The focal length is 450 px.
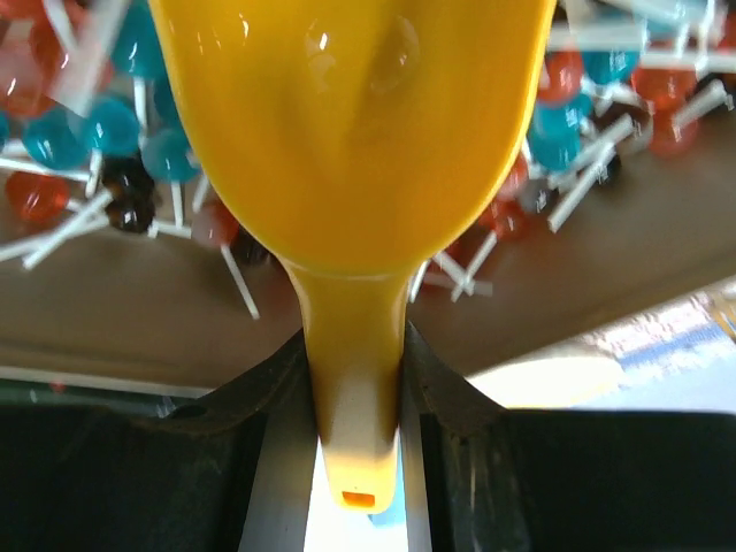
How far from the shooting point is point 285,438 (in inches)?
3.22

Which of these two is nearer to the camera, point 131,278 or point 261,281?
point 131,278

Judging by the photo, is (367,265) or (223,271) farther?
(223,271)

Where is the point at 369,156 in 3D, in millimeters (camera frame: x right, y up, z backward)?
(-1, 21, -81)

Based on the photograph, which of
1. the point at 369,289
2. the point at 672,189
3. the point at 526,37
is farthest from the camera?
the point at 672,189

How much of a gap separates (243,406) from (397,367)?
4.1 cm

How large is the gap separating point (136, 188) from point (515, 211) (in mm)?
129

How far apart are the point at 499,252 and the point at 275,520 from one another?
0.424 ft

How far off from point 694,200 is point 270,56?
0.435ft

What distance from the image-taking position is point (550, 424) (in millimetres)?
33

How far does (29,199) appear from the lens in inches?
4.74

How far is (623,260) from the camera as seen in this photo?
146mm

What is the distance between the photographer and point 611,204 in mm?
154

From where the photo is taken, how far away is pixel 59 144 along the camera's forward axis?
0.109 meters

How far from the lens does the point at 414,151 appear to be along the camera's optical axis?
80 millimetres

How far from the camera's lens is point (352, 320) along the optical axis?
97 mm

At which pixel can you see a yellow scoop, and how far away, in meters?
[346,115], 0.078 meters

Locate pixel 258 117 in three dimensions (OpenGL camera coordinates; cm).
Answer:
(-2.1, 2.7, -7.9)
